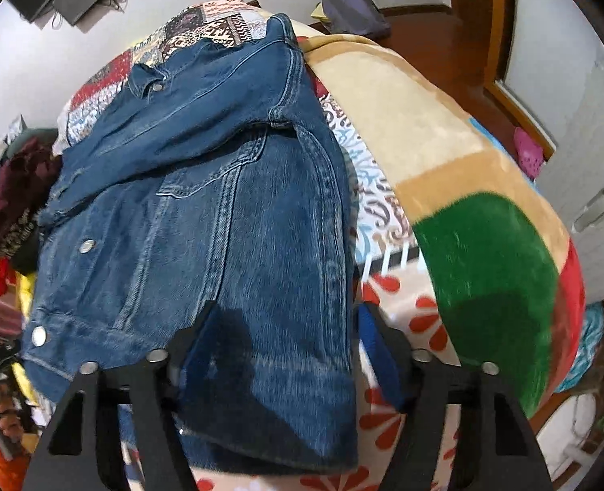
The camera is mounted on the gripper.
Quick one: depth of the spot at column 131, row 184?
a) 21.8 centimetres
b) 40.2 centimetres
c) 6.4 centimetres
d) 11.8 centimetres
a) 21.8 centimetres
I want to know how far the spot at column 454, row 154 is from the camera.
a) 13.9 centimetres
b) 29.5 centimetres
a) 13.9 centimetres
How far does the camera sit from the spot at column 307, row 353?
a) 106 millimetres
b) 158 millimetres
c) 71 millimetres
a) 106 millimetres
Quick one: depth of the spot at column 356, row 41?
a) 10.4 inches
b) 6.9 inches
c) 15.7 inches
a) 10.4 inches
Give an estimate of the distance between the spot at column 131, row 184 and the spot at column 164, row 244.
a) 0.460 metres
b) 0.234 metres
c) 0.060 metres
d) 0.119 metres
d) 0.119 metres
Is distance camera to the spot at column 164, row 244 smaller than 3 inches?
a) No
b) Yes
a) No
